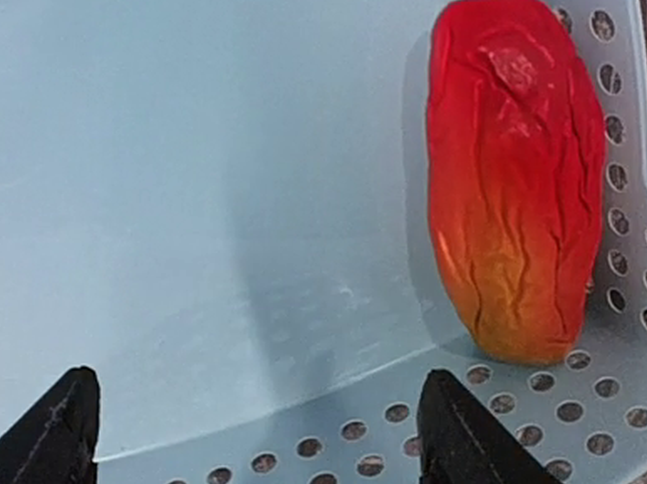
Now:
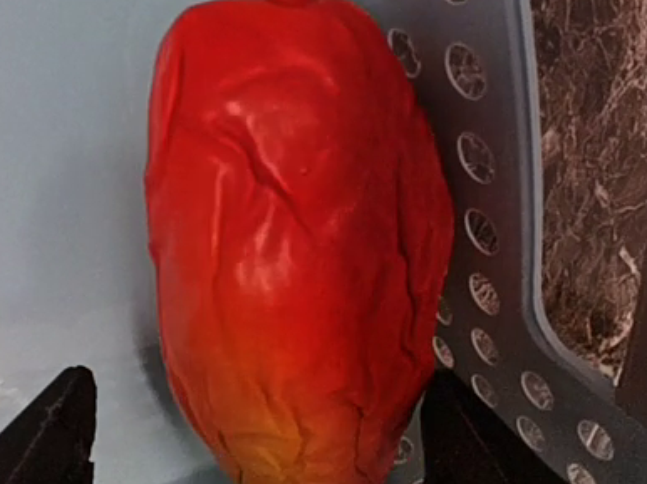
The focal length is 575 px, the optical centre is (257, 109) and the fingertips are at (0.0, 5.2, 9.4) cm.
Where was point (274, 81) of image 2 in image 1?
[505, 31]
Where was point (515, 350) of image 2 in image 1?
[639, 214]
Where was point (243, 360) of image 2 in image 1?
[491, 196]
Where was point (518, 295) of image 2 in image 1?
[641, 169]
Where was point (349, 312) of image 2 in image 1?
[550, 164]
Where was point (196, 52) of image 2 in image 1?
[459, 24]
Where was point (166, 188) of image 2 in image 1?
[445, 100]
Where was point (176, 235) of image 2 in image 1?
[451, 126]
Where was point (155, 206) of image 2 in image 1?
[437, 115]
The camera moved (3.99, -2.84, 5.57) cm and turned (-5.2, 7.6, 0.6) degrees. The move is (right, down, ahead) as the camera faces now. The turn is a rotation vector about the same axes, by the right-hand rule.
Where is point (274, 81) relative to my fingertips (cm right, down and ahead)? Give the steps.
Same point in image 1: (505, 31)
Lens distortion: too large to triangulate
Estimated depth ≈ 7.6 cm
Right of the camera = (x - centre x) * depth / focal length = (274 - 257) * 7.6 / 575 = 0.2 cm
Down from the camera = (y - centre y) * depth / focal length = (81 - 109) * 7.6 / 575 = -0.4 cm
From the fingertips = (right, down, depth) - fingertips = (0.2, -0.4, 7.6) - (0.0, 5.2, 9.4) = (0.2, -5.6, -1.8) cm
Between the fingers? no
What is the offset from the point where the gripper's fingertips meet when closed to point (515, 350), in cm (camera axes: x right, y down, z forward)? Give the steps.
Same point in image 1: (639, 214)
Lens distortion: large, but it mostly cancels out here
Without the rotation = (639, 214) rotated by (5.2, -7.6, -0.6) degrees = (535, 152)
Parallax in y = 152 - 350 = -198 px
Pixels from centre = 152 - 109 = 43 px
Depth = (focal length * move down - pixels from centre * move ahead) / parallax = (575 * (-2.84) - 43 * 5.57) / (-198) = (-1633 - 239.51) / (-198) = -1872.51 / (-198) = 9.5 cm
Right of the camera ≈ 4.9 cm
Down from the camera ≈ 4.5 cm
From the fingertips = (right, down, depth) - fingertips = (4.9, 4.5, 9.5) - (0.0, 5.2, 9.4) = (4.9, -0.7, 0.1) cm
Between the fingers? maybe
